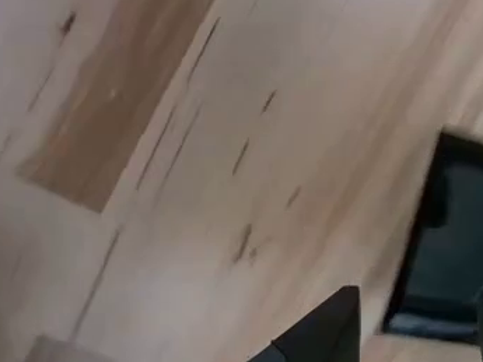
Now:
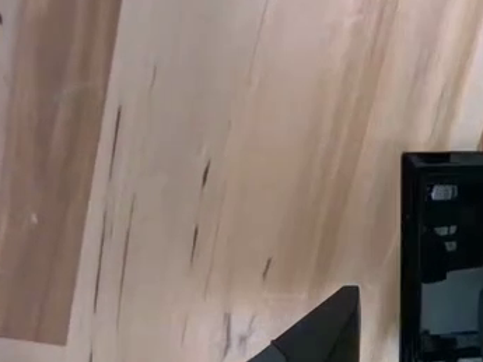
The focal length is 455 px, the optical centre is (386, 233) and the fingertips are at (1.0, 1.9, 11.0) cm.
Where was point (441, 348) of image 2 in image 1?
[424, 306]
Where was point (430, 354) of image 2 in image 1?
[413, 309]
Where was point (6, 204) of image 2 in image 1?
[93, 72]
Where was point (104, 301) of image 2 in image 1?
[148, 183]
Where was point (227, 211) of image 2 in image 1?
[277, 138]
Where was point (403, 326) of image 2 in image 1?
[398, 282]
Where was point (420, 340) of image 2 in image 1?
[405, 295]
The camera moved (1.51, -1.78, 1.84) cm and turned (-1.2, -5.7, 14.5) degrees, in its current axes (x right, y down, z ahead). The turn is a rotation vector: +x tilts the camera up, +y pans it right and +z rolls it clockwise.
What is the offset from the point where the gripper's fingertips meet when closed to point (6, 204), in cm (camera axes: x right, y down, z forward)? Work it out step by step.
In image 1: (93, 72)
Lens distortion: small
With the camera's turn undone = (93, 72) rotated by (1.2, 5.7, -14.5) degrees = (122, 140)
Disparity in x = 122 - 6 = 116 px
Pixels from centre = 122 - 386 = -264 px
Depth = (focal length * move right - pixels from centre * move ahead) / disparity = (455 * 1.51 - (-264) * 1.84) / 116 = (687.05 - (-485.76)) / 116 = 1172.81 / 116 = 10.1 cm
Right of the camera ≈ -8.6 cm
Down from the camera ≈ -0.6 cm
Offset = (right, down, depth) - fingertips = (-8.6, -0.6, 10.1) - (1.0, 1.9, 11.0) = (-9.6, -2.5, -0.9) cm
Between the fingers? no
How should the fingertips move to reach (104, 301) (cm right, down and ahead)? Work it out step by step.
In image 1: (148, 183)
Lens distortion: small
With the camera's turn undone = (148, 183) rotated by (1.2, 5.7, -14.5) degrees = (197, 229)
Disparity in x = 197 - 104 = 93 px
Pixels from centre = 197 - 386 = -189 px
Depth = (focal length * move right - pixels from centre * move ahead) / disparity = (455 * 1.51 - (-189) * 1.84) / 93 = (687.05 - (-347.76)) / 93 = 1034.81 / 93 = 11.1 cm
Right of the camera = (x - centre x) * depth / focal length = (104 - 386) * 11.1 / 455 = -6.9 cm
Down from the camera = (y - centre y) * depth / focal length = (301 - 233) * 11.1 / 455 = 1.7 cm
Offset = (right, down, depth) - fingertips = (-6.9, 1.7, 11.1) - (1.0, 1.9, 11.0) = (-7.9, -0.2, 0.1) cm
Between the fingers? no
